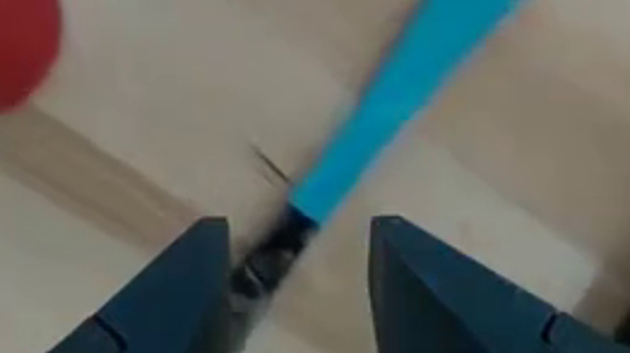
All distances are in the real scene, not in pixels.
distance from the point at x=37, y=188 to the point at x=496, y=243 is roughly 4 in
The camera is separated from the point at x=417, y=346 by 4 in.
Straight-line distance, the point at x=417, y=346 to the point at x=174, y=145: 4 in.
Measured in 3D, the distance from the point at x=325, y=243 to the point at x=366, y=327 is 1 in.
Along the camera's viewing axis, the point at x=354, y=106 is 7 in out.
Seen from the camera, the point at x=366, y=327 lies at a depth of 8 in.
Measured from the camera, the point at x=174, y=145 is 7 in away.
